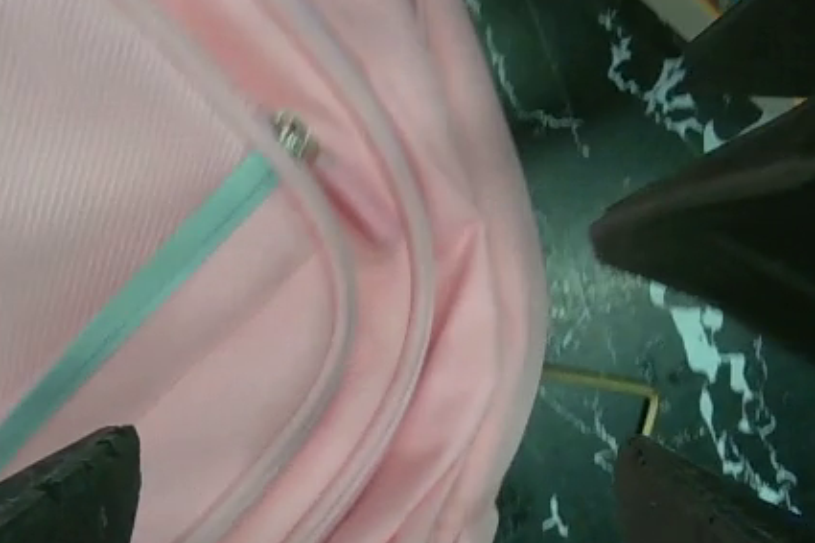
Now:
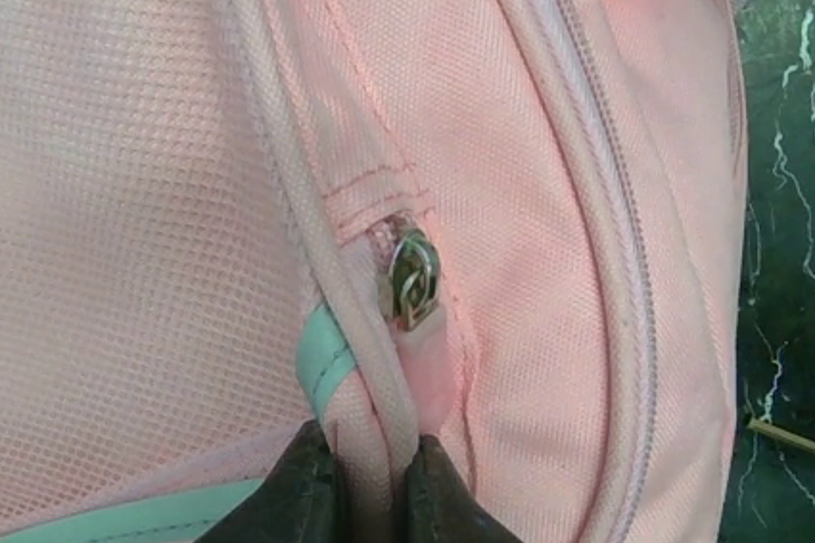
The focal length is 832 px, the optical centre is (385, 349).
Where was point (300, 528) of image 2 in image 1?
on the gripper
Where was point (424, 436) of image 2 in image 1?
moved
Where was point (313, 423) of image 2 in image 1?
moved
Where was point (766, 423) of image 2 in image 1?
hidden
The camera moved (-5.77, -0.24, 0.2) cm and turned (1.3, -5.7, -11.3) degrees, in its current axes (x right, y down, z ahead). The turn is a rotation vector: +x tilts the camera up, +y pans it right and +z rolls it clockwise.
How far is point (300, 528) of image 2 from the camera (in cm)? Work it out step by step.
In image 1: it moves with the camera, so can't triangulate
Depth ≈ 9.6 cm
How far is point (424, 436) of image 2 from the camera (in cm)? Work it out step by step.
In image 1: it moved, so can't triangulate
Depth ≈ 13.5 cm
